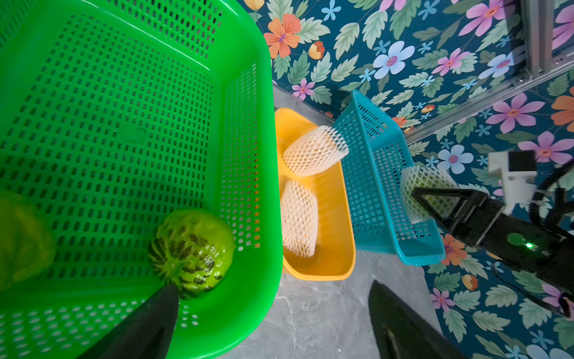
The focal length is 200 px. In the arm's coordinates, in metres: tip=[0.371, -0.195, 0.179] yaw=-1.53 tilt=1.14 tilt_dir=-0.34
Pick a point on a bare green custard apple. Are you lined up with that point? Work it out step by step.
Bare green custard apple: pixel (190, 252)
Going straight down, the gripper lands at: (178, 302)
Error right in the picture ≈ -0.018 m, ignoring height (the point only appears right of the landing spot because of the viewpoint)
Error up in the picture ≈ 0.031 m
Picture right, in the arm's axes = (cos(yaw), sin(yaw)) = (cos(-1.53), sin(-1.53)) = (0.041, -0.999)
Picture up, in the arm's axes = (-sin(yaw), cos(yaw)) = (0.999, 0.041)
Move = error right × picture right + error up × picture up = -0.018 × (0.041, -0.999) + 0.031 × (0.999, 0.041) = (0.030, 0.019) m
Goal = tip + move = (0.371, -0.195) + (0.030, 0.019) = (0.401, -0.176) m
Distance to move = √(0.030² + 0.019²) = 0.036 m
Lined up (within 0.02 m)? 0.036 ≥ 0.02, so no
